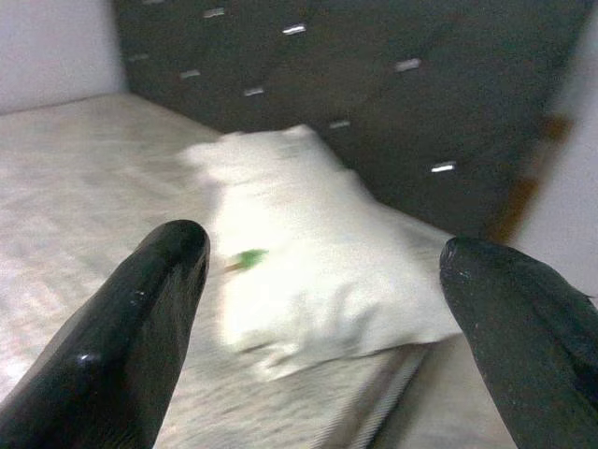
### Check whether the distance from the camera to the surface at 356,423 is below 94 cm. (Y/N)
Y

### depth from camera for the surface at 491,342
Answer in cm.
around 8.2 cm

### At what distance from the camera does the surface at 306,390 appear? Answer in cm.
around 54.7 cm

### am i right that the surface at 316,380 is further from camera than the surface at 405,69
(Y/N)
N

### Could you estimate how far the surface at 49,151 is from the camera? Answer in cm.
around 102.3 cm

